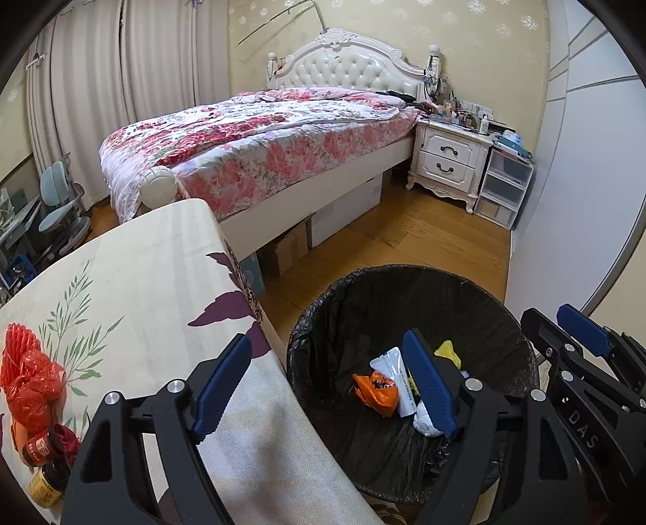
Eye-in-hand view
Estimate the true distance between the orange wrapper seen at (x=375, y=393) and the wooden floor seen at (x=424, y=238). Approx. 1.174 m
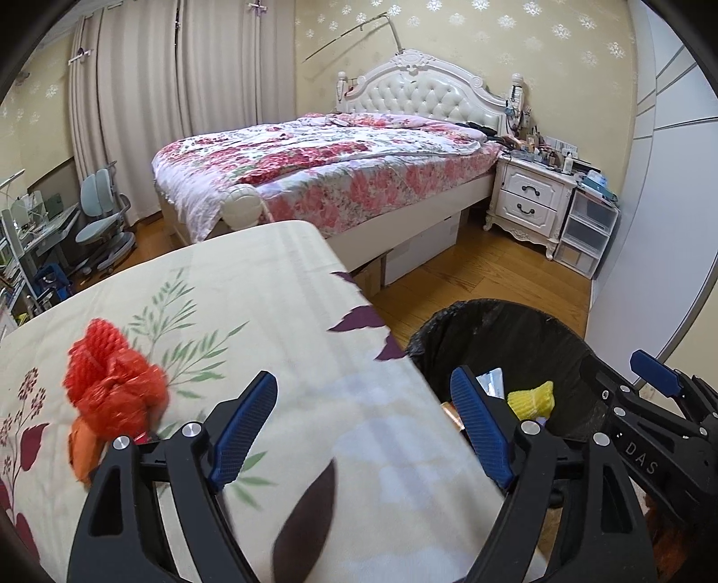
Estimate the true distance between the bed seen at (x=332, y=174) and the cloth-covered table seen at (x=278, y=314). Approx. 0.573 m
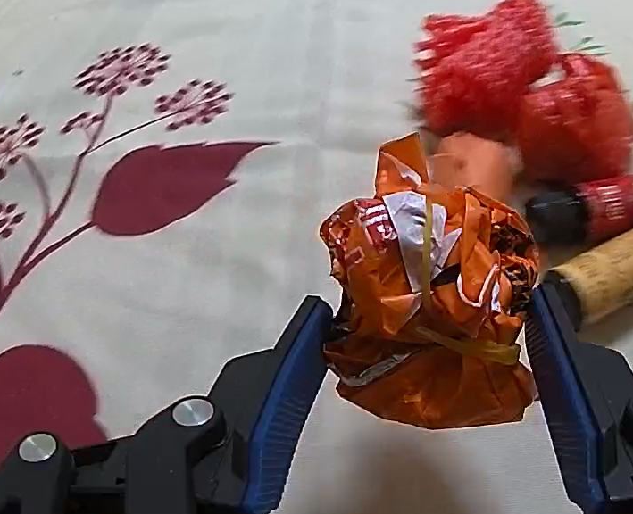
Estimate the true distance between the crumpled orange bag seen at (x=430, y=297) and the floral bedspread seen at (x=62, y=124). Approx. 0.233 m
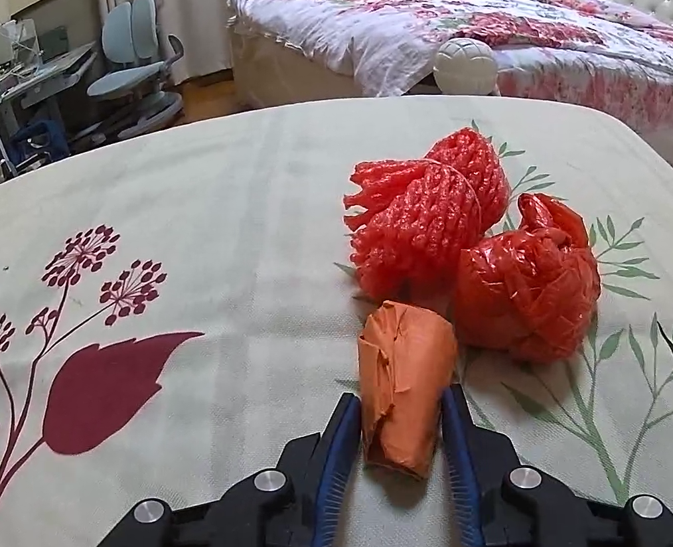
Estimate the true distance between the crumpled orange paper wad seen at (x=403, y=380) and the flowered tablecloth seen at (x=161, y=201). Approx. 0.200 m
